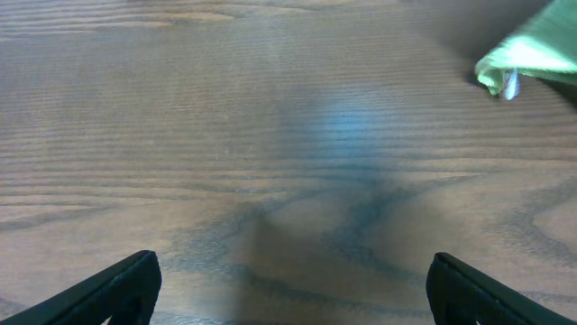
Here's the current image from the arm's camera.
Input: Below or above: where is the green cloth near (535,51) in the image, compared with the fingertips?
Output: In the image, the green cloth near (535,51) is above the fingertips.
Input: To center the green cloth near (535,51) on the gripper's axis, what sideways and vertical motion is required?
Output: Translate 18.1cm right and 5.3cm up.
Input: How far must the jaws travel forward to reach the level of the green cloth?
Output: 15.7cm forward.
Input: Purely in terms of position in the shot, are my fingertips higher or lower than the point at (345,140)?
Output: In the shot, the fingertips appear lower than the point at (345,140).
